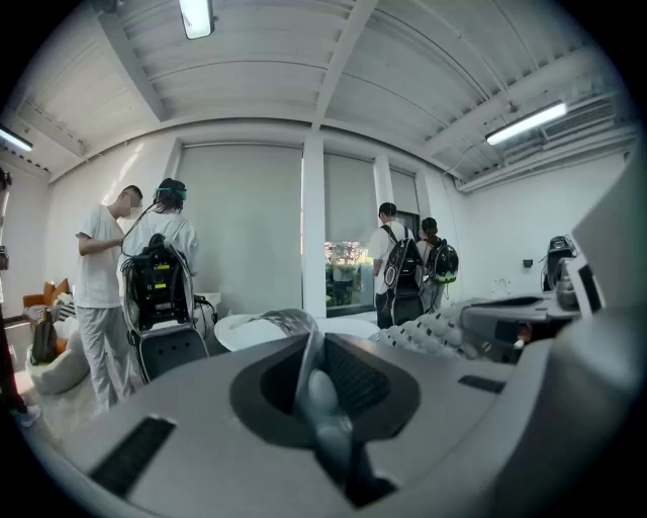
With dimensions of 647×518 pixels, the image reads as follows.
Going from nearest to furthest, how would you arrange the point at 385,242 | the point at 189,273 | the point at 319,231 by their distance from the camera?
the point at 189,273 < the point at 385,242 < the point at 319,231

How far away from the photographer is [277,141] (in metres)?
1.461

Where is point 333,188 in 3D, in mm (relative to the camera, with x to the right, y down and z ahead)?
(139, -814, 1687)

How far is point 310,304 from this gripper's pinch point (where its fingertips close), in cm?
139.7

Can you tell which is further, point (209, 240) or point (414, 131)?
point (414, 131)

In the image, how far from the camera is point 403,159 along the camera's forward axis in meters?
1.831

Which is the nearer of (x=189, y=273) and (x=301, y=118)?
(x=189, y=273)

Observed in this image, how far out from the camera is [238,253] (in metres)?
1.368

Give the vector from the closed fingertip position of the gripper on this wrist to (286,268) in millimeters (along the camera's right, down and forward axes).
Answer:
(-356, 51, 1401)

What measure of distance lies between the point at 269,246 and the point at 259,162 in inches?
36.79

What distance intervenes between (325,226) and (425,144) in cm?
205.2

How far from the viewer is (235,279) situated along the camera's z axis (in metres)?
1.353

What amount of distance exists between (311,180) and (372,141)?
3.534ft

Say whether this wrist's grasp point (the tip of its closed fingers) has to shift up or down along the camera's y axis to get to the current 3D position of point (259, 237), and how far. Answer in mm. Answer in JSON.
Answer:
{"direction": "up", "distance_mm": 261}

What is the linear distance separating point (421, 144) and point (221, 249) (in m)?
2.982

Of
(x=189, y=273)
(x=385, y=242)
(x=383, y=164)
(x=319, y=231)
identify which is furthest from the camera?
(x=383, y=164)

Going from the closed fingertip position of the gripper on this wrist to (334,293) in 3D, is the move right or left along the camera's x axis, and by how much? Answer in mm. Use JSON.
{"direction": "right", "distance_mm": 150}

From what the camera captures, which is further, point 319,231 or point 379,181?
point 379,181

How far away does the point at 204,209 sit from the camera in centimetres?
126.4

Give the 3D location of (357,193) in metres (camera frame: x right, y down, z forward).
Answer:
(0.449, -0.802, 1.783)

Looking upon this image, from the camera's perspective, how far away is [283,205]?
4.949ft

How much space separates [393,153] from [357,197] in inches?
36.09

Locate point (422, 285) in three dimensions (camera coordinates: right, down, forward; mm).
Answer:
(849, 232, 1140)

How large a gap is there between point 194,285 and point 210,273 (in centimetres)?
21.4

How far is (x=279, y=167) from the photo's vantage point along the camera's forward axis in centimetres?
149.4

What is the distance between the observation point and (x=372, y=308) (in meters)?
1.942

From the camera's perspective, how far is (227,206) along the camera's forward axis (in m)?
1.337
